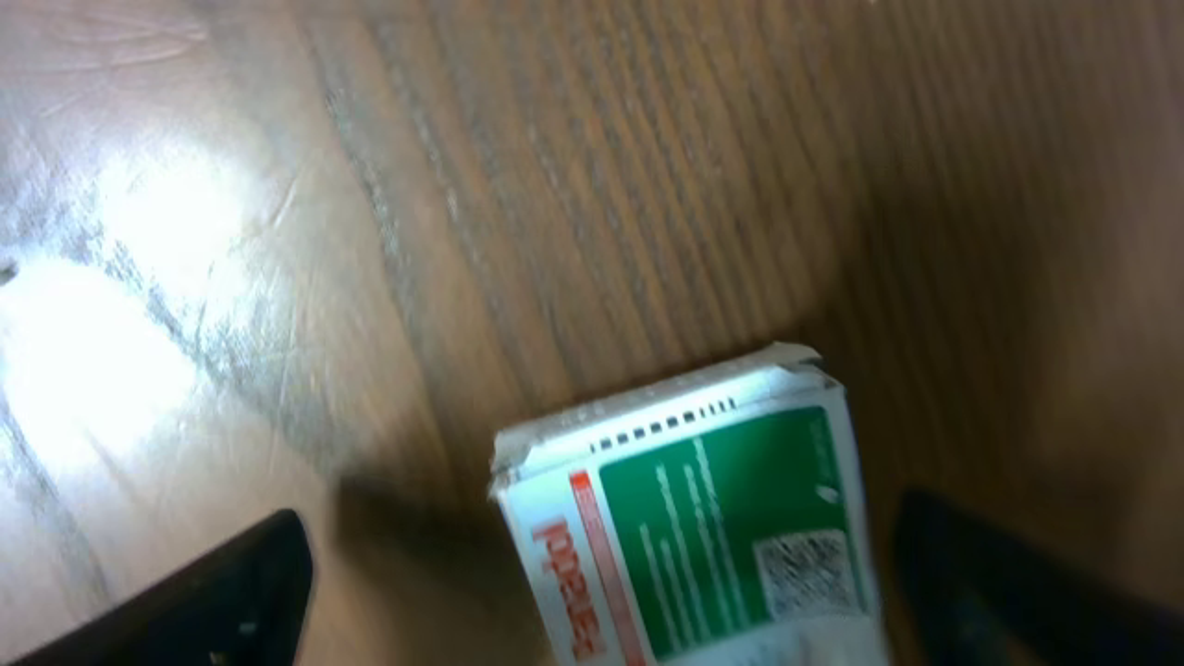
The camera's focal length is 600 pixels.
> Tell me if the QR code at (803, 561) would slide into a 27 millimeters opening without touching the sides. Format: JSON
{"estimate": true}
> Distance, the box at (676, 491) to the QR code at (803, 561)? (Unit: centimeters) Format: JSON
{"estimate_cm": 2.3}
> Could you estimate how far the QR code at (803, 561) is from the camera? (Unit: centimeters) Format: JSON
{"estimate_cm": 9.2}
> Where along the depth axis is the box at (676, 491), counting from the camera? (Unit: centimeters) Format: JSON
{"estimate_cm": 8.9}
